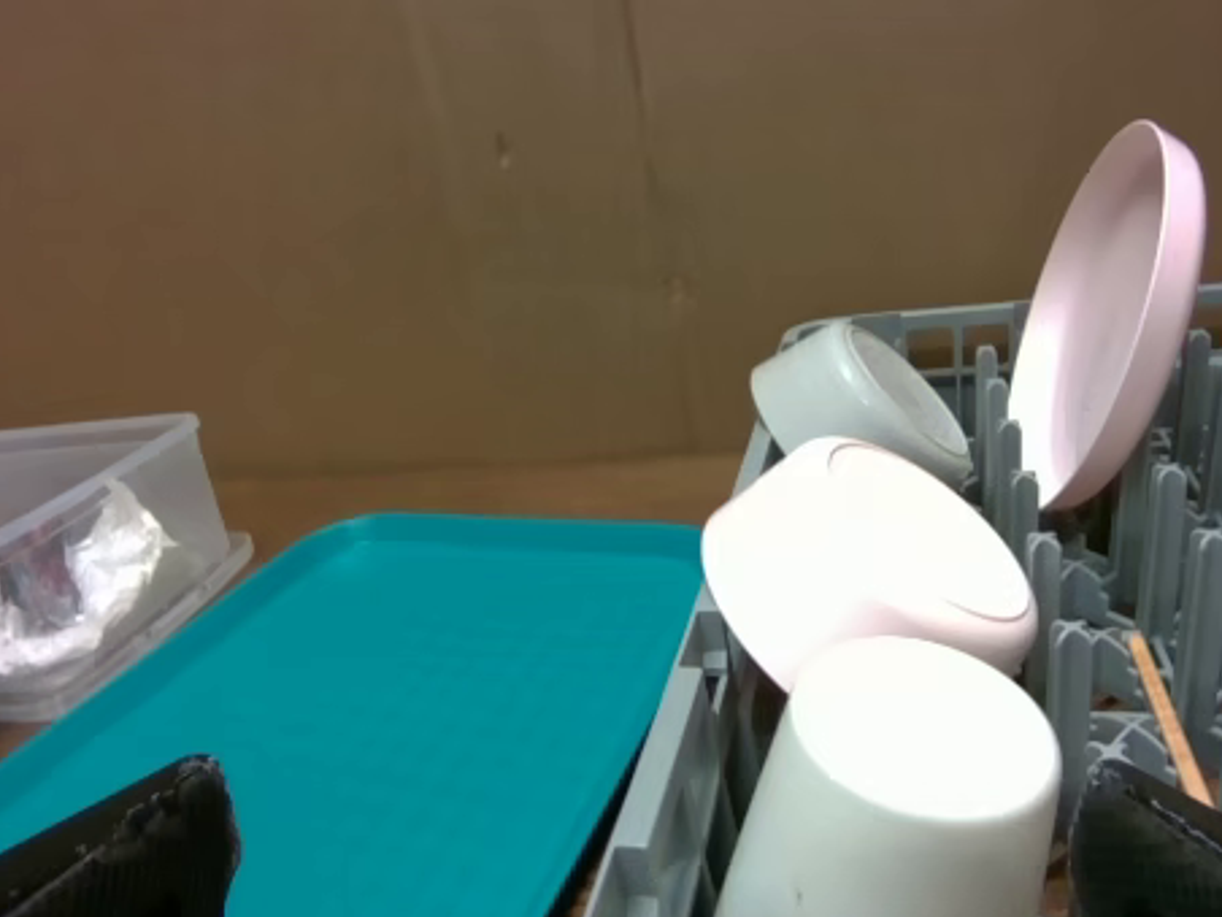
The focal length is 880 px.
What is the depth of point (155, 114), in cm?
64.6
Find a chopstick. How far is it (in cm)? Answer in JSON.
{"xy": [1177, 742], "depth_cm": 30.6}
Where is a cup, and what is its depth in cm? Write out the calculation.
Position in the image: (888, 866)
Endpoints: (754, 796), (1048, 841)
Size in pixels = sqrt((1048 - 754)**2 + (841 - 796)**2) = 297 px
Real size ~ 5.9 cm
Depth = focal length * real size / size in pixels = 880 * 5.9 / 297 = 17.5 cm
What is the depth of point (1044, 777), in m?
0.172
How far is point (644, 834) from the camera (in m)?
0.201
